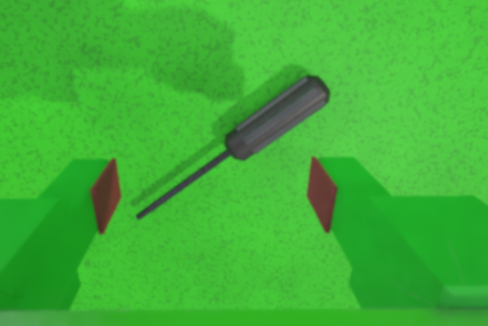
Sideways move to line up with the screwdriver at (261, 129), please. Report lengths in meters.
right 0.022 m

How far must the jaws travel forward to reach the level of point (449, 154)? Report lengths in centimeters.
5.5 cm

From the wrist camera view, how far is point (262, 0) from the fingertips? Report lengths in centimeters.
8.3 cm

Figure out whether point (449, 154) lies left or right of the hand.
right

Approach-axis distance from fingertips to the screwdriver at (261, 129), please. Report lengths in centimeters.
3.8 cm

